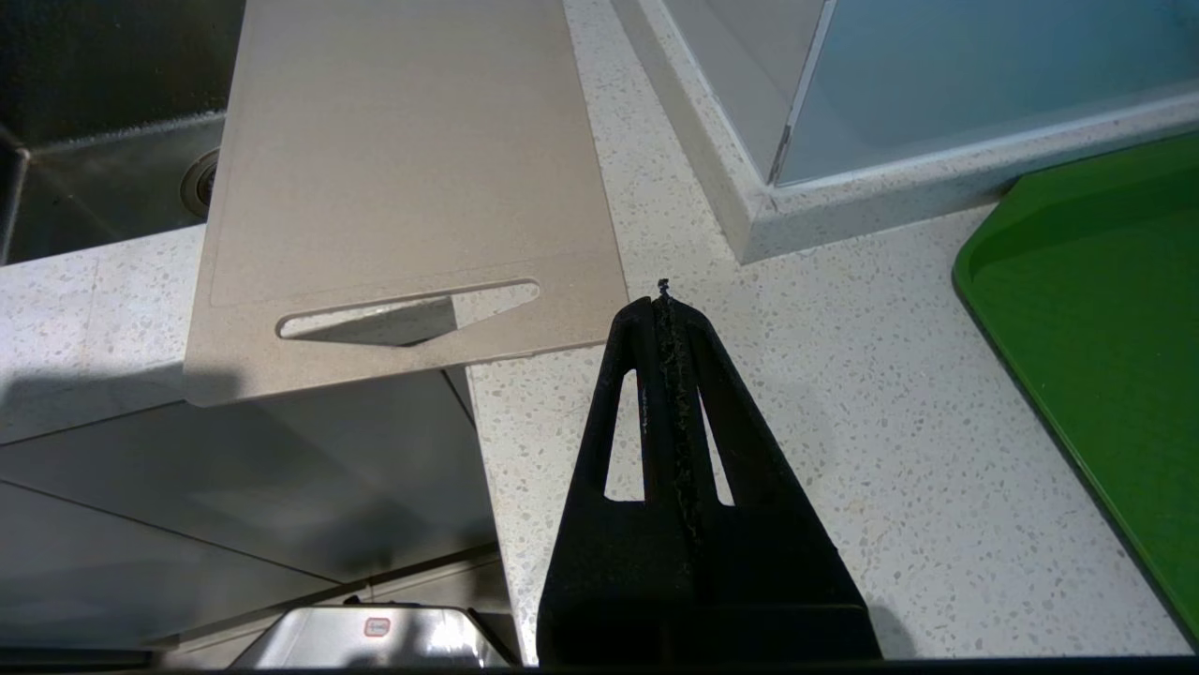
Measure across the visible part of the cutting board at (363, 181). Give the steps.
Actual span ≈ 26.6 cm
Edge pixels: (212, 205), (593, 145)
Apparent span = √((593 − 212)² + (205 − 145)²) = 386 px
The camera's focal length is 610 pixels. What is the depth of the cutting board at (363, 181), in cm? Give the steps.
Distance = focal length × actual span ÷ apparent span = 610 × 26.6 ÷ 386 = 42.0 cm
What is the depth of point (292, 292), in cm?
37.3
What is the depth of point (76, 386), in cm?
35.8
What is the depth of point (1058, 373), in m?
0.32
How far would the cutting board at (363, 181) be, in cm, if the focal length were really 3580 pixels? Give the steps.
Distance = focal length × actual span ÷ apparent span = 3580 × 26.6 ÷ 386 = 246.7 cm
